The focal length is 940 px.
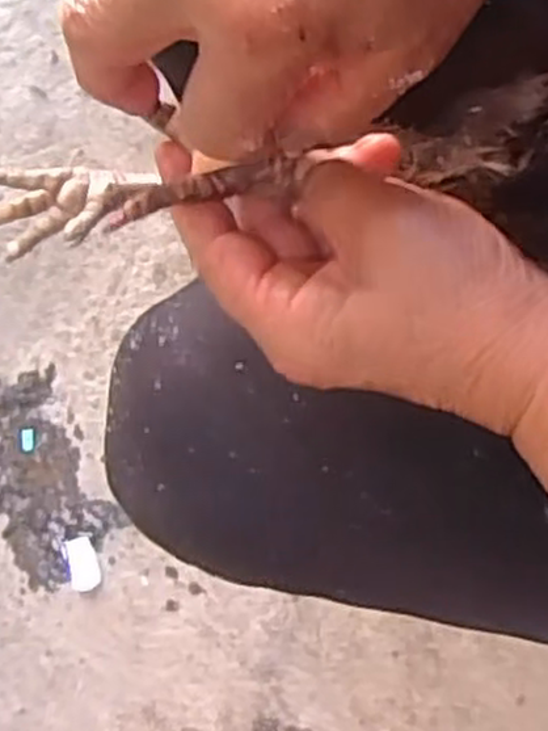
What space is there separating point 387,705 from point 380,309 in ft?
1.820

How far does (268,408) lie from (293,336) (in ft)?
0.203

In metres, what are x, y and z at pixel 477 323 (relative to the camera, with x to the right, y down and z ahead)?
(0.055, -0.012, 0.250)

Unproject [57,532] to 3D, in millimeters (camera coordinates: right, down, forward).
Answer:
(-163, 123, 741)

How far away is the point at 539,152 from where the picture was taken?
1.071ft

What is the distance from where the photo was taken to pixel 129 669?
2.428 ft

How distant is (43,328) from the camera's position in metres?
0.736

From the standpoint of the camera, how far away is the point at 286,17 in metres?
0.213

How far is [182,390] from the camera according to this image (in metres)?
0.335

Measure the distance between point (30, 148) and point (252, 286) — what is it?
20.86 inches

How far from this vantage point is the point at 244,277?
10.95 inches

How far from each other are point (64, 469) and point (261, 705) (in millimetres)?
231

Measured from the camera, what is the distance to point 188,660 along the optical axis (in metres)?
0.738

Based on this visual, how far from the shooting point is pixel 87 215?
37.4cm

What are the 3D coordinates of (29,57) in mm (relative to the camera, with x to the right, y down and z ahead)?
(-195, -248, 739)

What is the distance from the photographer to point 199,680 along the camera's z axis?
0.738 meters
